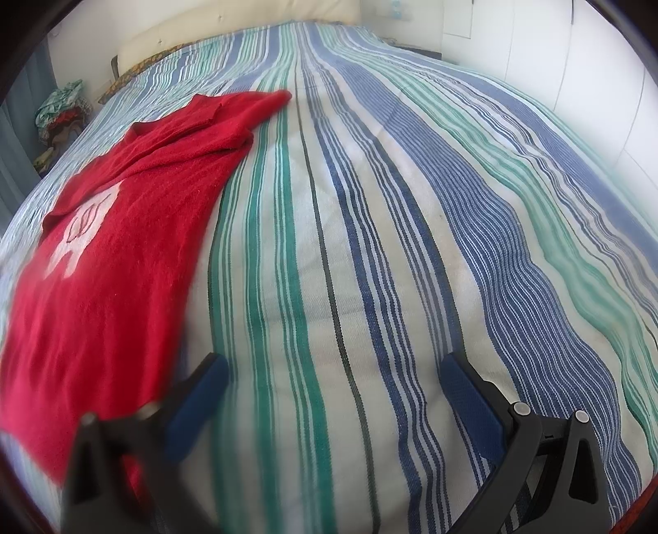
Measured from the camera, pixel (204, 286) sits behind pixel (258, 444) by 4.0cm.
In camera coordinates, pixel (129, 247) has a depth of 13.3cm.
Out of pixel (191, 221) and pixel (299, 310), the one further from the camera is pixel (191, 221).
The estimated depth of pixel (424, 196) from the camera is 14.2cm.
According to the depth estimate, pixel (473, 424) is 6.6cm from the camera.
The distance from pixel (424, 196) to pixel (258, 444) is 15.6cm.
